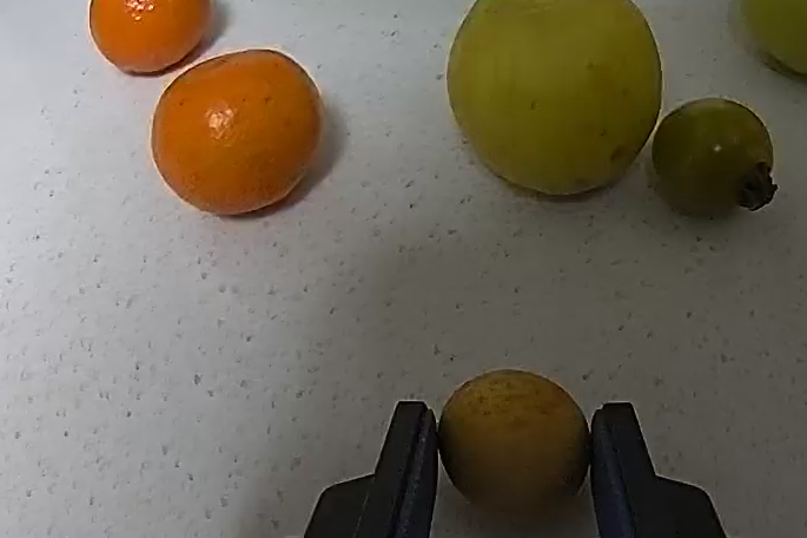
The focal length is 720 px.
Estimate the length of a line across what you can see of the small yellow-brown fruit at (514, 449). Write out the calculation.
Real size ≈ 2.6 cm
Edge pixels: (514, 369), (514, 519)
Size in the image = 519 − 369 = 150 px
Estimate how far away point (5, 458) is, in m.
0.13
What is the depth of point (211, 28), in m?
0.23
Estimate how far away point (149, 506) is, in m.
0.13
